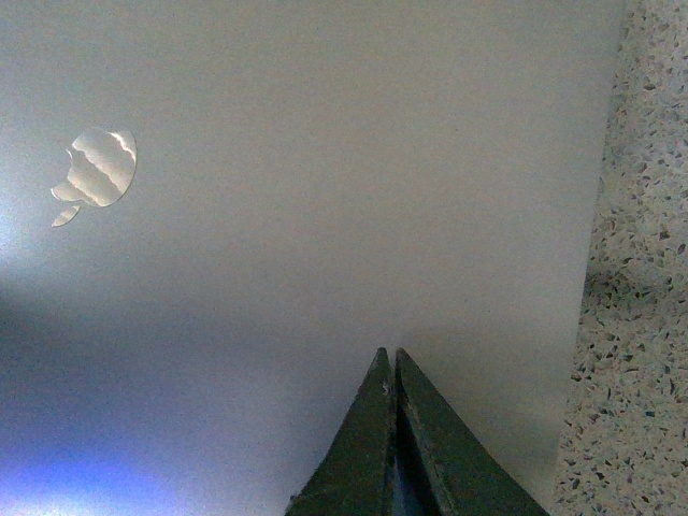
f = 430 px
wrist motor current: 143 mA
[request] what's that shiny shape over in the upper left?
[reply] it's an apple logo with a bite out of it.
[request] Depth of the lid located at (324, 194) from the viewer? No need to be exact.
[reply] approximately 111 millimetres
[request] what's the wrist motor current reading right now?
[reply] 143 mA
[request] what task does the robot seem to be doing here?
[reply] probably opening or closing a laptop
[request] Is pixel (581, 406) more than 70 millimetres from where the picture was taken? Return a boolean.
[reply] true
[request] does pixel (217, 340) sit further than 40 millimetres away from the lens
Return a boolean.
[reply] true
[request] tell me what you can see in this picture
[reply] a silver apple device, likely a laptop, fills most of the view over a speckled grey surface, with dark gripper fingers at the bottom and a blue glow in the lower left.
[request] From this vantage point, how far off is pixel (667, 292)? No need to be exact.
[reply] approximately 128 millimetres
